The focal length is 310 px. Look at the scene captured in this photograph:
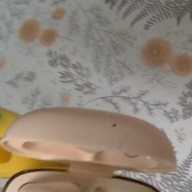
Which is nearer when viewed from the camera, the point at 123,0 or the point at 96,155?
the point at 96,155

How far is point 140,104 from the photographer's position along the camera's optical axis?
0.40 metres

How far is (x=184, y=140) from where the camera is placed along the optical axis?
36.1 centimetres

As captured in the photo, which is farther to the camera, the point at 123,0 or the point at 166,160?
the point at 123,0

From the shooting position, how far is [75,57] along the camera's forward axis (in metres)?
0.47

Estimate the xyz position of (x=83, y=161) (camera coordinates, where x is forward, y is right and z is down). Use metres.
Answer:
(0.101, -0.004, 0.021)

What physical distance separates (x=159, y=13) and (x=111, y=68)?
0.10m

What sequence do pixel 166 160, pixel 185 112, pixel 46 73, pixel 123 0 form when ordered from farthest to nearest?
pixel 46 73
pixel 123 0
pixel 185 112
pixel 166 160

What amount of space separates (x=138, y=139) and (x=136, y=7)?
0.38 m

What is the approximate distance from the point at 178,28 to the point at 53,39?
19.1 cm

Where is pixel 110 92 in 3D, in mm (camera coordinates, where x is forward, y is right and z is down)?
(424, 20, -4)

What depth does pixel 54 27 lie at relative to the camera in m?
0.50

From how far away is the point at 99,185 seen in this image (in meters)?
0.10

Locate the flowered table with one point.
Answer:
(132,10)

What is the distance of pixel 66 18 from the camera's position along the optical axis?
1.613ft

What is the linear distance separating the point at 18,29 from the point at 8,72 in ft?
0.24

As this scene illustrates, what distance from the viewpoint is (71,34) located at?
1.571 ft

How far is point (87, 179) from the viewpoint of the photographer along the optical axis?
3.92 inches
